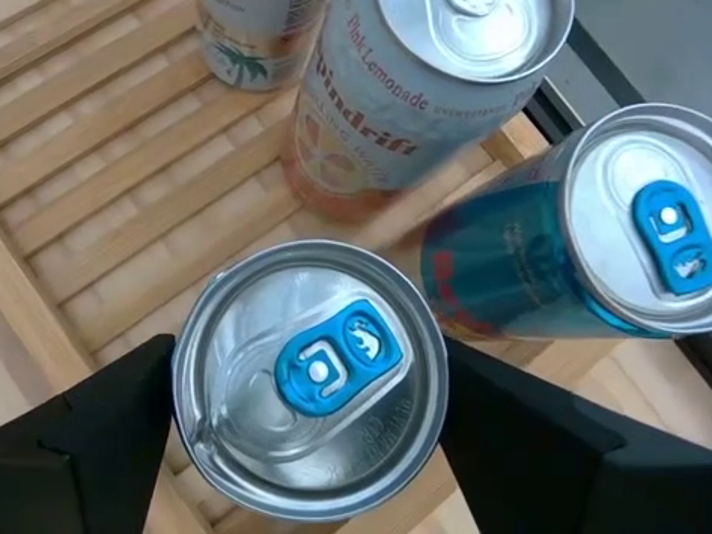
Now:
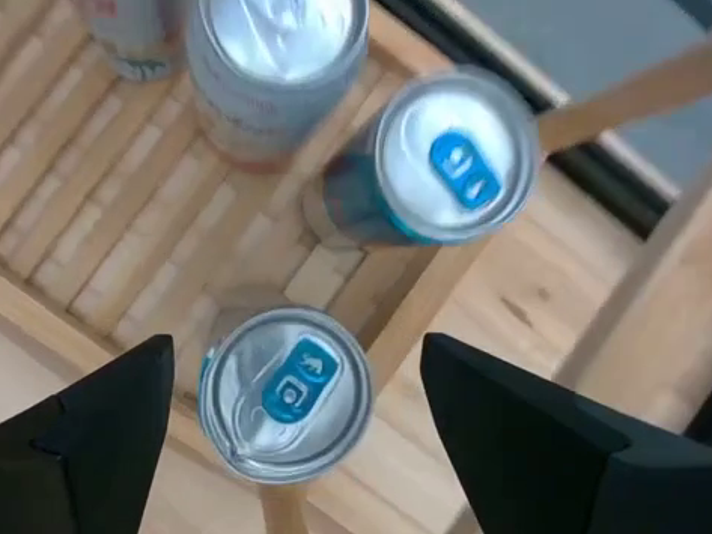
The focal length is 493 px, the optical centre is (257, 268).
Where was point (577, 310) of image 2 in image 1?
hidden
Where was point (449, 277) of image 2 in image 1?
hidden
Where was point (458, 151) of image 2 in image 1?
[670, 213]
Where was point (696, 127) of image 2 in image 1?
out of view
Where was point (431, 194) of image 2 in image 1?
[621, 258]
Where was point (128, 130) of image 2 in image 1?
[199, 134]
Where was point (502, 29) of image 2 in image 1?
hidden
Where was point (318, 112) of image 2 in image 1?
[460, 137]
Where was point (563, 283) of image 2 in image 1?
hidden
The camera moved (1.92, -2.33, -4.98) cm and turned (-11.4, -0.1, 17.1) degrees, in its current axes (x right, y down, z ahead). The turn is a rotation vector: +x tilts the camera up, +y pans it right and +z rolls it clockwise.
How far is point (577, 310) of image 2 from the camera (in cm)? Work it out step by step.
Match in image 1: hidden, so can't triangulate
Estimated depth ≈ 29.6 cm
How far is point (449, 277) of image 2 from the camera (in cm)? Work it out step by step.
Match in image 1: hidden, so can't triangulate
Estimated depth ≈ 26.5 cm
